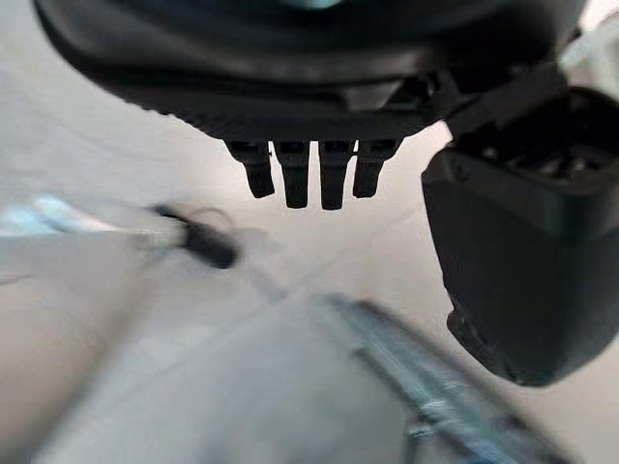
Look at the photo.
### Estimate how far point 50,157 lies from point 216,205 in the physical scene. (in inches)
Approximately 12 inches.

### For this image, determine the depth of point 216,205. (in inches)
Approximately 22 inches.

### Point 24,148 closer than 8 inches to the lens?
No.

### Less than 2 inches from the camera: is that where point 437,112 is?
No.

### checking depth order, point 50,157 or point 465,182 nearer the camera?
Point 465,182.

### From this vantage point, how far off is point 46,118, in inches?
Approximately 20 inches.

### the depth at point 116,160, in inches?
Approximately 22 inches.

